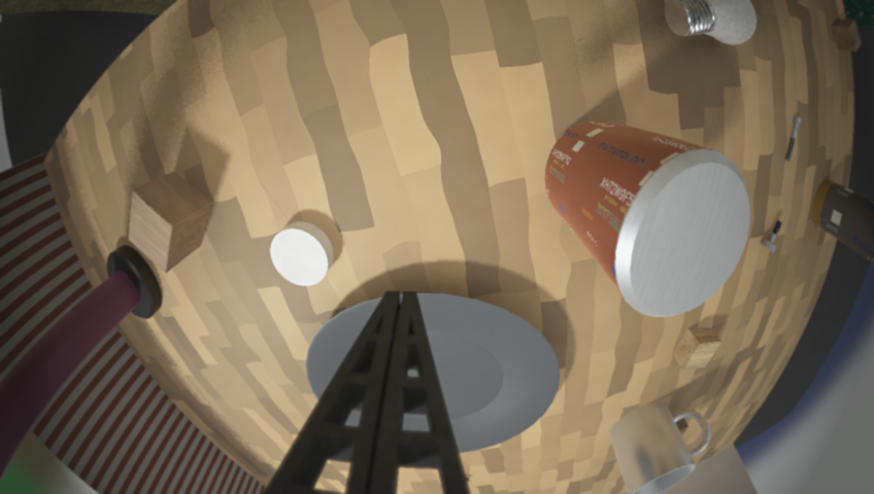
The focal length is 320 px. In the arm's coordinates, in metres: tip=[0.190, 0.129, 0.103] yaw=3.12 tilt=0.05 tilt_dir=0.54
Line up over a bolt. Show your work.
Bolt: pixel (772, 237)
Where the gripper would land: (428, 192)
Offset right in the image ≈ 0.333 m
Offset up in the image ≈ -0.009 m
Image right, in the arm's axes = (cos(yaw), sin(yaw)) = (cos(3.12), sin(3.12)) = (-1.000, 0.022)
Image up, in the arm's axes = (-sin(yaw), cos(yaw)) = (-0.022, -1.000)
Move = offset right * image right + offset up * image up = 0.333 * (-1.000, 0.022) + (-0.009) * (-0.022, -1.000) = (-0.333, 0.016) m
New position = tip + move = (0.190, 0.129) + (-0.333, 0.016) = (-0.143, 0.145) m
Length of the move = sqrt((-0.333)^2 + 0.016^2) = 0.333 m
Lined up to begin with (within 0.02 m)? 0.333 >= 0.02, so no
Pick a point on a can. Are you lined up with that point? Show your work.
Can: pixel (650, 212)
Where the gripper would land: (428, 192)
Offset right in the image ≈ 0.081 m
Offset up in the image ≈ 0.031 m (as if seen from straight overhead; perspective puts the point's pixel below the landing spot)
Image right, in the arm's axes = (cos(yaw), sin(yaw)) = (cos(3.12), sin(3.12)) = (-1.000, 0.022)
Image up, in the arm's axes = (-sin(yaw), cos(yaw)) = (-0.022, -1.000)
Move = offset right * image right + offset up * image up = 0.081 * (-1.000, 0.022) + 0.031 * (-0.022, -1.000) = (-0.082, -0.029) m
New position = tip + move = (0.190, 0.129) + (-0.082, -0.029) = (0.108, 0.100) m
Length of the move = sqrt((-0.082)^2 + (-0.029)^2) = 0.087 m
Lined up (within 0.02 m)? 0.087 >= 0.02, so no
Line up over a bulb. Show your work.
Bulb: pixel (708, 20)
Where the gripper would land: (428, 192)
Offset right in the image ≈ 0.171 m
Offset up in the image ≈ 0.140 m
Image right, in the arm's axes = (cos(yaw), sin(yaw)) = (cos(3.12), sin(3.12)) = (-1.000, 0.022)
Image up, in the arm's axes = (-sin(yaw), cos(yaw)) = (-0.022, -1.000)
Move = offset right * image right + offset up * image up = 0.171 * (-1.000, 0.022) + 0.140 * (-0.022, -1.000) = (-0.174, -0.136) m
New position = tip + move = (0.190, 0.129) + (-0.174, -0.136) = (0.016, -0.007) m
Length of the move = sqrt((-0.174)^2 + (-0.136)^2) = 0.221 m
Lined up to begin with (within 0.02 m)? 0.221 >= 0.02, so no
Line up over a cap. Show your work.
Cap: pixel (302, 253)
Where the gripper would land: (428, 192)
Offset right in the image ≈ -0.089 m
Offset up in the image ≈ -0.042 m
Image right, in the arm's axes = (cos(yaw), sin(yaw)) = (cos(3.12), sin(3.12)) = (-1.000, 0.022)
Image up, in the arm's axes = (-sin(yaw), cos(yaw)) = (-0.022, -1.000)
Move = offset right * image right + offset up * image up = -0.089 * (-1.000, 0.022) + (-0.042) * (-0.022, -1.000) = (0.090, 0.040) m
New position = tip + move = (0.190, 0.129) + (0.090, 0.040) = (0.280, 0.169) m
Length of the move = sqrt(0.090^2 + 0.040^2) = 0.098 m
Lined up to begin with (within 0.02 m)? 0.098 >= 0.02, so no
